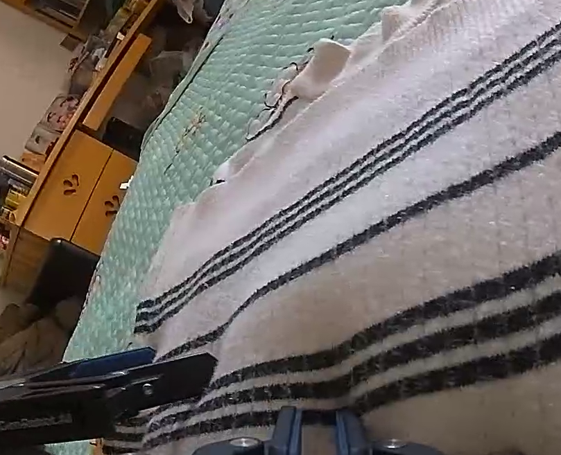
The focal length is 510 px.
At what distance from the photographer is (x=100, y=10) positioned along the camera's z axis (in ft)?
7.43

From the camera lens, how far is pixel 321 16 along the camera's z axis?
19.82 inches

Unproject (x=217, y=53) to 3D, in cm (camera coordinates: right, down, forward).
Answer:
(-12.8, -34.8, 98.1)

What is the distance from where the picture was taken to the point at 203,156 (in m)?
0.61

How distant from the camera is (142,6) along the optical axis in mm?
2098

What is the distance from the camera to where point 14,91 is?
2.09 meters

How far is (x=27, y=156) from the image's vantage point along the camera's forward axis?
6.438ft

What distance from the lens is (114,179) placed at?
1633mm

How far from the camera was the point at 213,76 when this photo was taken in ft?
2.85

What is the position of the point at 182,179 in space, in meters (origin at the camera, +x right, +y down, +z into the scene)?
(-0.127, -0.064, 0.658)

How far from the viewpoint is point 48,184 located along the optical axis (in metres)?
1.51

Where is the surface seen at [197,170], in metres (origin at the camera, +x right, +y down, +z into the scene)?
(-0.097, -0.068, 0.600)
